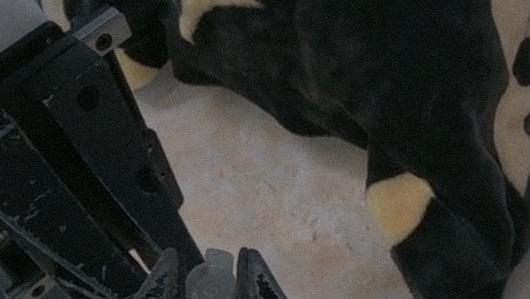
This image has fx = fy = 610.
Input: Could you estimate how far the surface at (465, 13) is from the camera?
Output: Depth: 30.3cm.
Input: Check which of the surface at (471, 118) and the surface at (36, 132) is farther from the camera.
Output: The surface at (471, 118).
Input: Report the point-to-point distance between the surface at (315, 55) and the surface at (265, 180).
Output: approx 14.8cm
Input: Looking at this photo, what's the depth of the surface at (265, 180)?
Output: Approximately 46.5cm.
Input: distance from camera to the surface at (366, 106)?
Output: Approximately 32.6cm.
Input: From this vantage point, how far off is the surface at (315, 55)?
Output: Around 34.0cm.
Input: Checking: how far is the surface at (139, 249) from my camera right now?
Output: 19.2cm from the camera.
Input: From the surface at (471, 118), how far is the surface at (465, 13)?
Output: I get 5.3cm.
